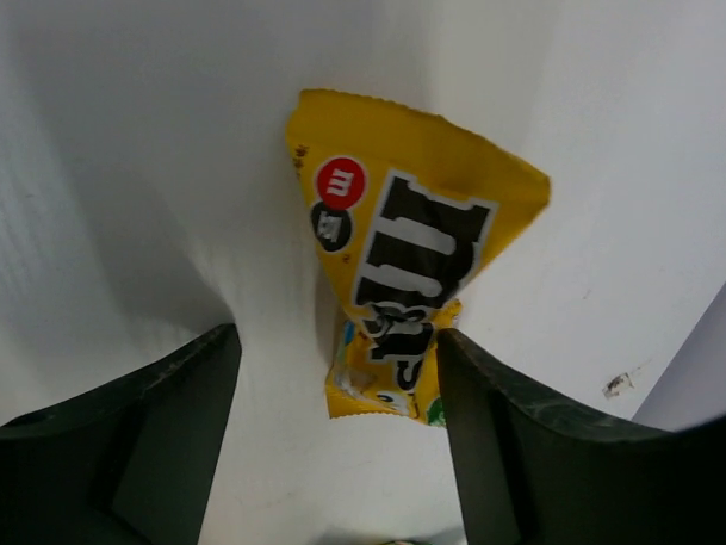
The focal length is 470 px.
I want to know how far the point at (x=606, y=97) is from the camera. Use a full sentence. Answer: The distance from the camera to the point at (x=606, y=97) is 16.5 cm.
The point at (x=606, y=97) to the point at (x=54, y=259), how far? Reply in plain English. Answer: Straight-line distance, the point at (x=606, y=97) to the point at (x=54, y=259): 17.9 cm.
Depth estimate for the point at (x=389, y=245), please. Use a full sentence. Answer: Measured from the camera, the point at (x=389, y=245) is 10.7 cm away.
What distance separates the point at (x=503, y=111) from the camera? Use a full sentence. Answer: The point at (x=503, y=111) sits 14.9 cm from the camera.
Tell me how far into the scene the point at (x=608, y=154) sits, measured from the camera. Use a full sentence. Answer: By my estimate, the point at (x=608, y=154) is 18.2 cm from the camera.
